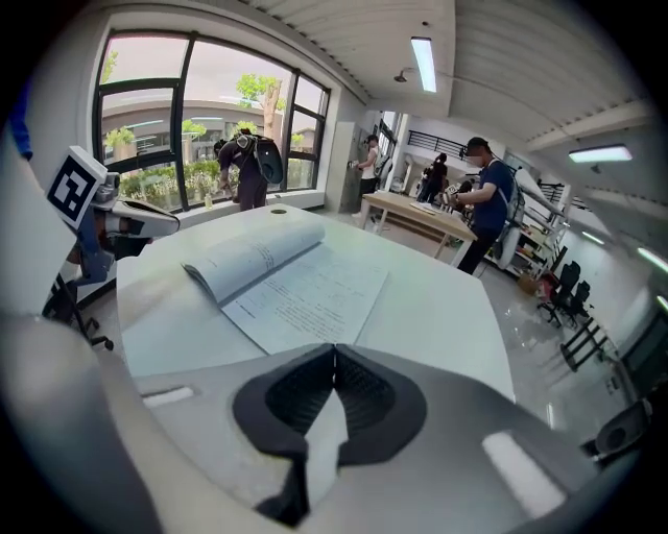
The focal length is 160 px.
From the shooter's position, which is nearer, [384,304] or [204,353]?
[204,353]

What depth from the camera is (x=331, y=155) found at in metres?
2.901

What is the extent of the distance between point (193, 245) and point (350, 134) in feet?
11.161

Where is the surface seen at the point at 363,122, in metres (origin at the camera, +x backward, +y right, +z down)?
(-3.274, 0.753, -3.802)

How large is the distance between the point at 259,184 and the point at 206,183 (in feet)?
2.956

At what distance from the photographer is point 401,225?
357.6 cm

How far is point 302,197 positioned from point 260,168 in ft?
5.383

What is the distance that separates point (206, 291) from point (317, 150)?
369.6cm

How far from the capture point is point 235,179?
1813 millimetres

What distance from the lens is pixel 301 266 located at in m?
0.285

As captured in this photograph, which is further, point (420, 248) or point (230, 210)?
point (420, 248)

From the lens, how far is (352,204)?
378.4 cm

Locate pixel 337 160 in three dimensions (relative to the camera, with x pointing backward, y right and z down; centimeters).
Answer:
(-288.4, 4.8, -218.2)

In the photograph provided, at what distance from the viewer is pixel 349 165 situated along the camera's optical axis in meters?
2.895

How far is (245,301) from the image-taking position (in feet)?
0.662

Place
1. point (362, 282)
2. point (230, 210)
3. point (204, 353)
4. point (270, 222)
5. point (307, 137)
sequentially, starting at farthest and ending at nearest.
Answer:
point (307, 137), point (230, 210), point (270, 222), point (362, 282), point (204, 353)

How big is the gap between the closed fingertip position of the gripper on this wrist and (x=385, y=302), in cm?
17.8

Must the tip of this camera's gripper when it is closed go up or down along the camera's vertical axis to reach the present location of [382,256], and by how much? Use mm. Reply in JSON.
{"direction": "up", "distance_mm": 78}

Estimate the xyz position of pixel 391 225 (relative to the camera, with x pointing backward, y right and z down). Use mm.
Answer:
(-3416, 1292, -915)

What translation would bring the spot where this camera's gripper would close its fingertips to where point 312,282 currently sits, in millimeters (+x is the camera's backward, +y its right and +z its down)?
(-150, -31, -26)

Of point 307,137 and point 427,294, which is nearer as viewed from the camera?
point 427,294

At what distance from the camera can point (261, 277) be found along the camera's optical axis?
0.245 m

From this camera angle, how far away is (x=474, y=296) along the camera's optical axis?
12.23 inches

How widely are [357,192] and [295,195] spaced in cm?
171.8

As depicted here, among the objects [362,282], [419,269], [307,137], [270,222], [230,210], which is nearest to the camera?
[362,282]

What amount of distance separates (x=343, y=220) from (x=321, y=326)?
10.035 feet

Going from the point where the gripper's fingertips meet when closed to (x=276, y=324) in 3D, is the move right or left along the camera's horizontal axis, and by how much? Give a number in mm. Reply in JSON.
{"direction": "left", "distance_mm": 67}
